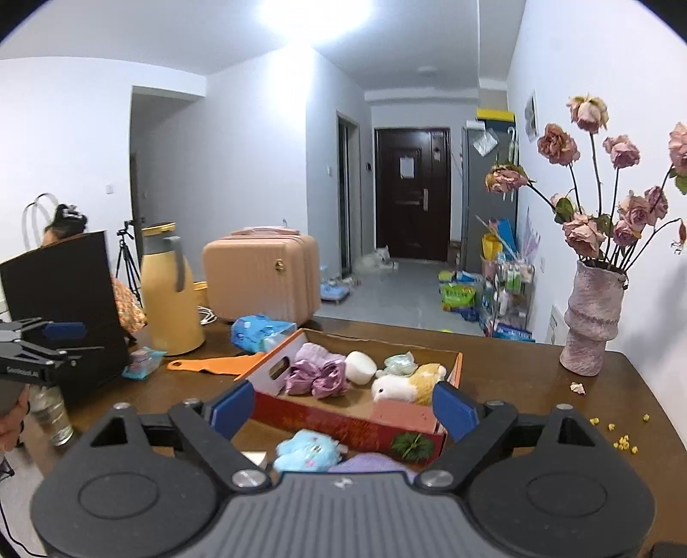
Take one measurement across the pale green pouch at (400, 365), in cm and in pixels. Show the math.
True span ≈ 5.9 cm
Edges: (383, 369), (415, 362)
Span in the image = √((415 - 383)² + (369 - 362)²) = 33 px
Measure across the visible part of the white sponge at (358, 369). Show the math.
True span ≈ 6.1 cm
Edges: (352, 383), (366, 354)
Span in the image = √((366 - 352)² + (383 - 354)²) = 32 px
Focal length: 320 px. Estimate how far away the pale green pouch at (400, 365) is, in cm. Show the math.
Distance from the camera = focal length · true span / span in the image = 320 · 5.9 / 33 = 57.2 cm
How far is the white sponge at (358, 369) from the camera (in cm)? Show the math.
Distance from the camera = focal length · true span / span in the image = 320 · 6.1 / 32 = 61.0 cm
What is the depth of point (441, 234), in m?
4.64
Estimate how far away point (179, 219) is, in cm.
350.1
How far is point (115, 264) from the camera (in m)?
2.34
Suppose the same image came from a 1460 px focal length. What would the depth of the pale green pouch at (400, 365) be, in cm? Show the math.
Distance from the camera = focal length · true span / span in the image = 1460 · 5.9 / 33 = 261.0 cm
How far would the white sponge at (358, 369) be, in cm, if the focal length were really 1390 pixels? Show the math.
Distance from the camera = focal length · true span / span in the image = 1390 · 6.1 / 32 = 265.0 cm
